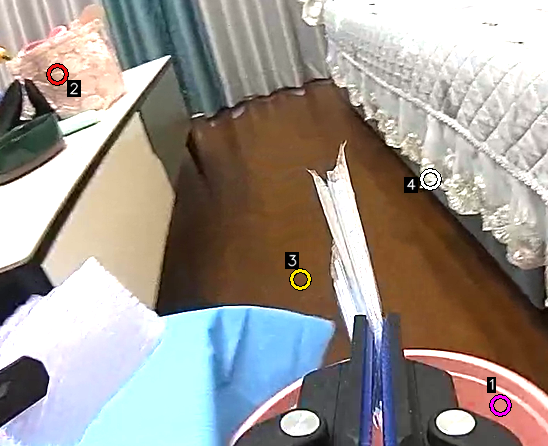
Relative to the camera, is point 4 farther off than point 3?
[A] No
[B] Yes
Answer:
A
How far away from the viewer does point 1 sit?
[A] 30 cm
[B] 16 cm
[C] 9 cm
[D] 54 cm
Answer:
A
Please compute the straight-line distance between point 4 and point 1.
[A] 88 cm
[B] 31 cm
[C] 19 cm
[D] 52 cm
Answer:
D
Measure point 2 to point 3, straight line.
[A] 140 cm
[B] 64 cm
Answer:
B
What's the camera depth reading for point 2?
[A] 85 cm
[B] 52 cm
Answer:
A
